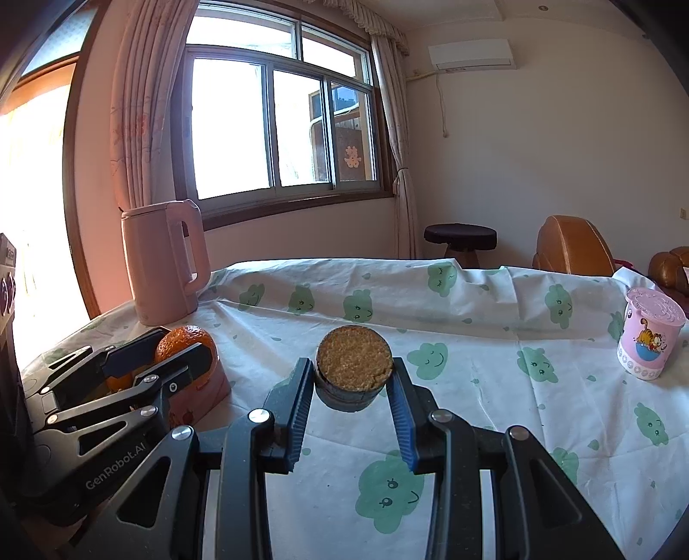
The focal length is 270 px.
Operator: From where this photo was taken, how far away is the surface at x=375, y=217? Tell me briefly.
Robot: Estimated at 2.11 m.
Operator: From where this photo was taken, how far away is the surface at x=522, y=111? Tell me briefly.
Robot: Estimated at 1.46 m.
Operator: From where this photo was taken, how far away is the surface at x=282, y=468? Tell me briefly.
Robot: Estimated at 0.06 m.
Operator: From where this photo was taken, how far away is the surface at x=400, y=484? Tell me briefly.
Robot: Estimated at 0.14 m.
Operator: From where this photo was taken, how far away is the surface at x=364, y=152? Tell me briefly.
Robot: Estimated at 2.06 m.
Operator: From where this photo was taken, how far away is the surface at x=298, y=387? Tell me briefly.
Robot: Estimated at 0.09 m.
Operator: Compute the norm of the vector from the surface at x=364, y=152 to the surface at x=522, y=111. Tell me briefly.
Robot: Roughly 1.50 m in a straight line.
